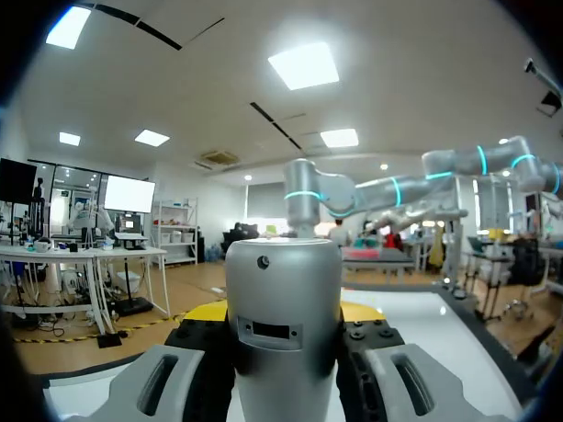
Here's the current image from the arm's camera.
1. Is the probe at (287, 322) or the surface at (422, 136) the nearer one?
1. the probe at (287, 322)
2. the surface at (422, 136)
1.
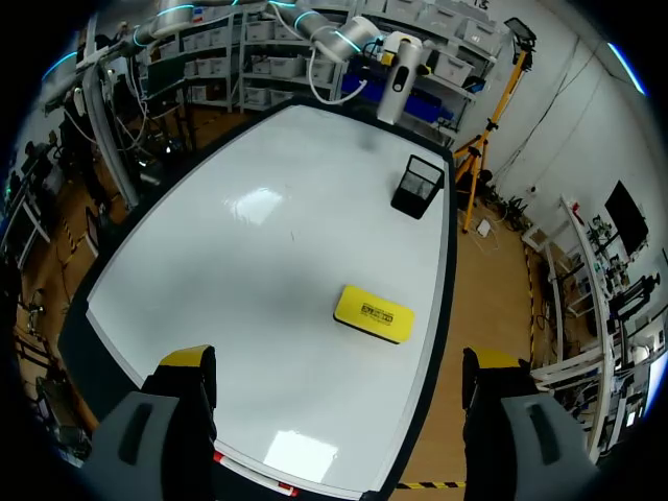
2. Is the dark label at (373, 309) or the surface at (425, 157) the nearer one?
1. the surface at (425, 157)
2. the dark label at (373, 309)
2.
